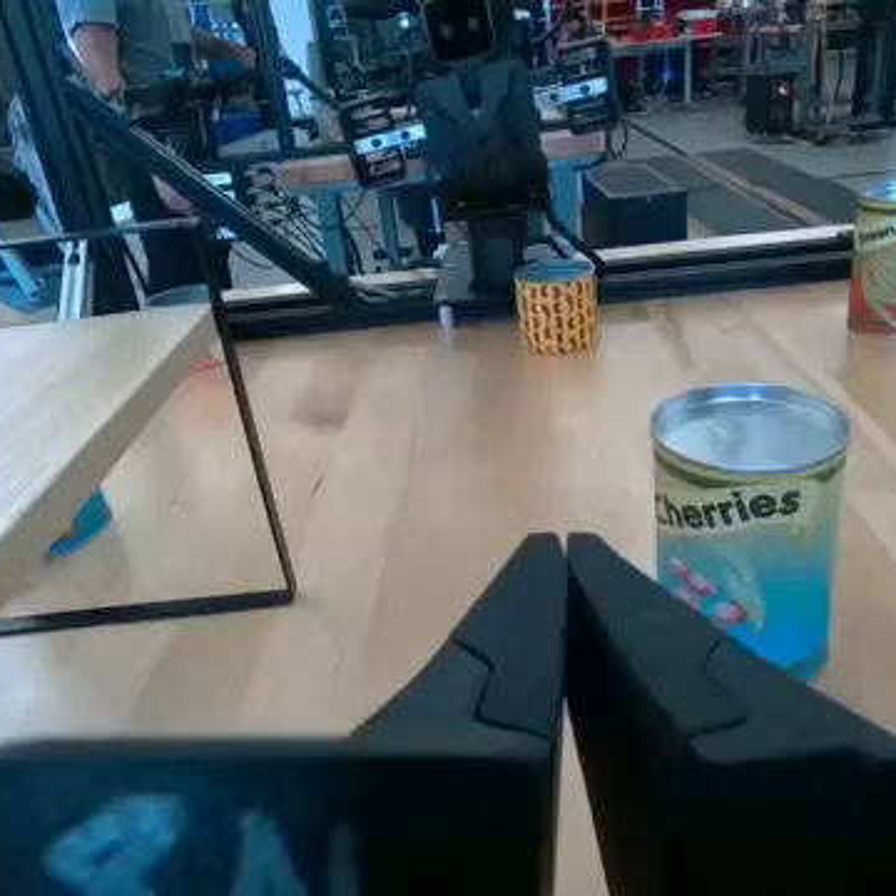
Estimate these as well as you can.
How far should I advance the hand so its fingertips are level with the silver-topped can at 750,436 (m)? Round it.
0.17 m.
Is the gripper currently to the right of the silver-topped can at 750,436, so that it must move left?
No.
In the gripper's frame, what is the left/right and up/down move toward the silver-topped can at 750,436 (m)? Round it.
Right by 0.08 m, down by 0.04 m.
